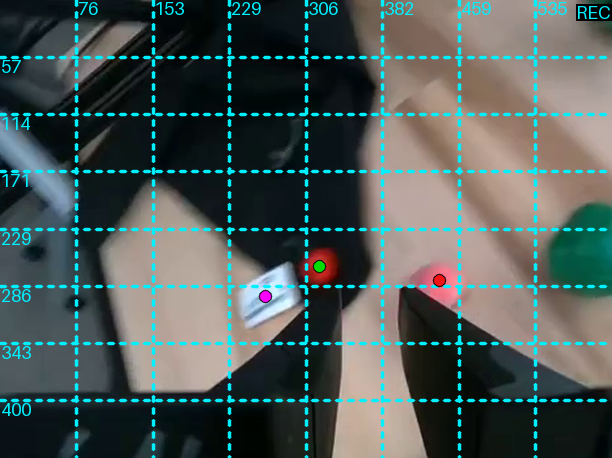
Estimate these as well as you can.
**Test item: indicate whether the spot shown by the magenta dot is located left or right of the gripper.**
left

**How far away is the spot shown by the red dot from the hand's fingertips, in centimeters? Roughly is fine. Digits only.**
17

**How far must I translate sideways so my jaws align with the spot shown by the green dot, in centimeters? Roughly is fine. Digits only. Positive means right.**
-2

